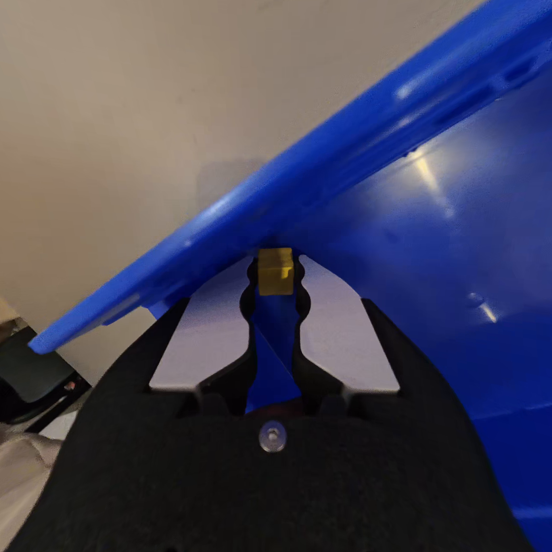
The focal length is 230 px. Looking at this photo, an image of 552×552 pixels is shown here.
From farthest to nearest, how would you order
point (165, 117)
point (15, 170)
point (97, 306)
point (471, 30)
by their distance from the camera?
point (15, 170) → point (165, 117) → point (97, 306) → point (471, 30)

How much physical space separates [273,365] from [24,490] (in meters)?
0.240

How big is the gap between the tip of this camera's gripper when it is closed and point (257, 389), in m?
0.099

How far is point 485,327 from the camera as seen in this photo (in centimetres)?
14.1

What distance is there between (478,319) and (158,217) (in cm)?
21.5

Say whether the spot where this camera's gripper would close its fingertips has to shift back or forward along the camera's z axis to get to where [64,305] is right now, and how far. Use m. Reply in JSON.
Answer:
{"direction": "forward", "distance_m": 0.065}

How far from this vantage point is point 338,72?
0.112 metres

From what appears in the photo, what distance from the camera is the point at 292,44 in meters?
0.111

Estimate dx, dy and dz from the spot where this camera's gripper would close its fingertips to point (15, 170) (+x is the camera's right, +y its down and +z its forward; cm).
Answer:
(-18.7, -6.6, 2.3)

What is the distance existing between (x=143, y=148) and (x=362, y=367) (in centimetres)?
16.8

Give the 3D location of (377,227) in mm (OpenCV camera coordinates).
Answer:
(58, -28, 132)

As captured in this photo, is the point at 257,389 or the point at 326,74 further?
the point at 257,389

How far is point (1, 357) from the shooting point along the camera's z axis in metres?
0.327

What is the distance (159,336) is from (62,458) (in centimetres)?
3.4

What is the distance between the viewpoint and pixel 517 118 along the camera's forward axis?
10.4 centimetres

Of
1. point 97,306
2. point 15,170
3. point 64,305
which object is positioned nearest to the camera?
point 97,306

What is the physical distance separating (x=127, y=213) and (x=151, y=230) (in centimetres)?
2.0

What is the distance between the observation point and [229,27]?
11.3 centimetres

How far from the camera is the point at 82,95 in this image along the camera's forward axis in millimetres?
138

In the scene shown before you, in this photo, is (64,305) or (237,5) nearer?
(237,5)

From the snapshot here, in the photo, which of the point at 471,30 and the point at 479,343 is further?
the point at 479,343

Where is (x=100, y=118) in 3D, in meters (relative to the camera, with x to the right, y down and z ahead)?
(-0.107, -0.096, 0.142)

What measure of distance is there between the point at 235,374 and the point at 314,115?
0.128 meters

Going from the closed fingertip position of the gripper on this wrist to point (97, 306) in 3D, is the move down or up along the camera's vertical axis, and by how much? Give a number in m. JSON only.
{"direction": "down", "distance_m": 0.017}

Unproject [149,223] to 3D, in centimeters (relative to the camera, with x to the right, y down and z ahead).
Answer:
(-8.9, -3.7, 16.2)

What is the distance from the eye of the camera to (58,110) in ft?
0.474

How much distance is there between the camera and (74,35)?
0.127 m
